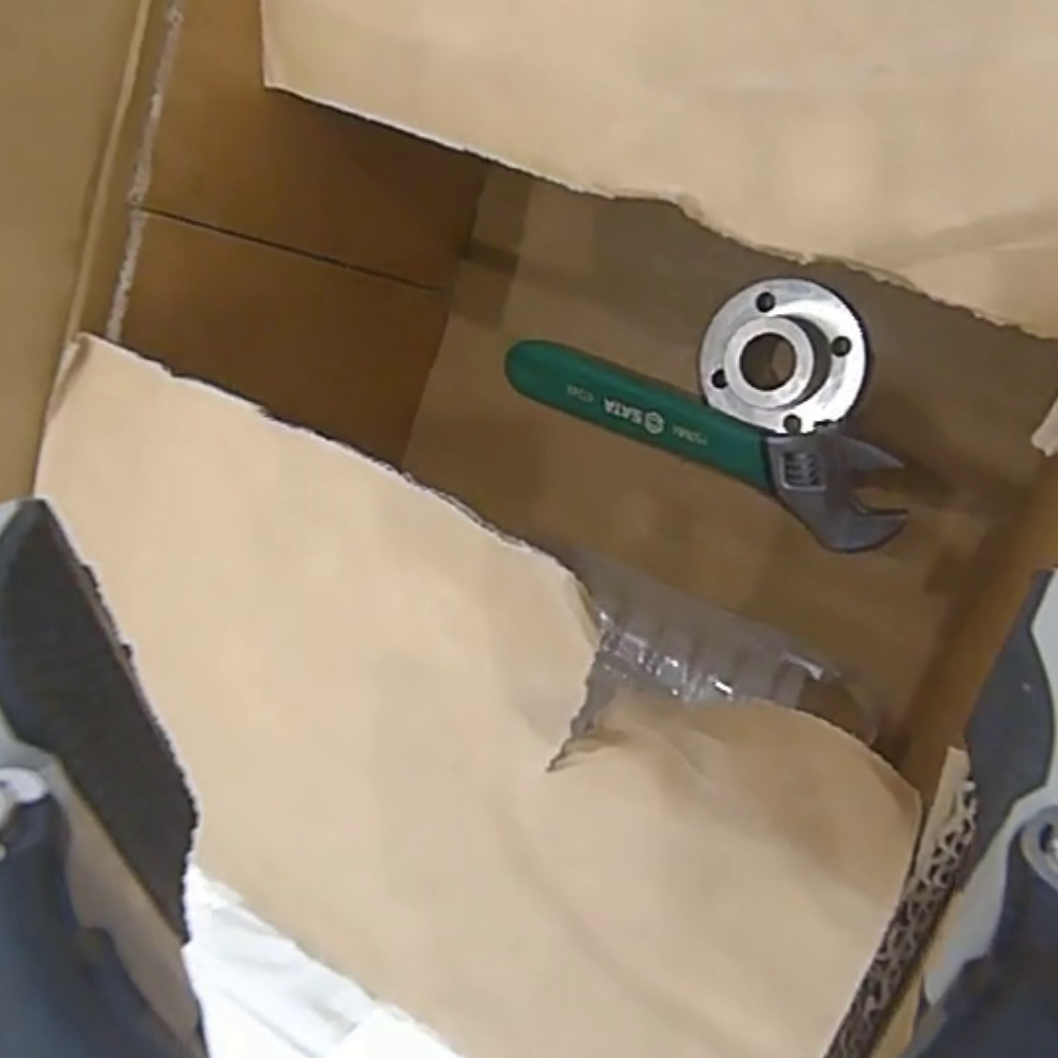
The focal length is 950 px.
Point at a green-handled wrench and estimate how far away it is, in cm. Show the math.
Location: (805, 469)
Endpoints: (535, 340), (904, 522)
Size in pixels = sqrt((904 - 535)^2 + (522 - 340)^2) = 411 px
True size: about 14.7 cm
Distance from the camera = focal length * true size / size in pixels = 950 * 14.7 / 411 = 34.0 cm
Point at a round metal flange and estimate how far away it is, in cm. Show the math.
Location: (790, 360)
Endpoints: (701, 356), (869, 356)
Size in pixels = 869 - 701 = 168 px
True size: about 5.6 cm
Distance from the camera = focal length * true size / size in pixels = 950 * 5.6 / 168 = 31.7 cm
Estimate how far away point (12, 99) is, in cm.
22.8
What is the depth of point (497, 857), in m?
0.204
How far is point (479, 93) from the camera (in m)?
0.222
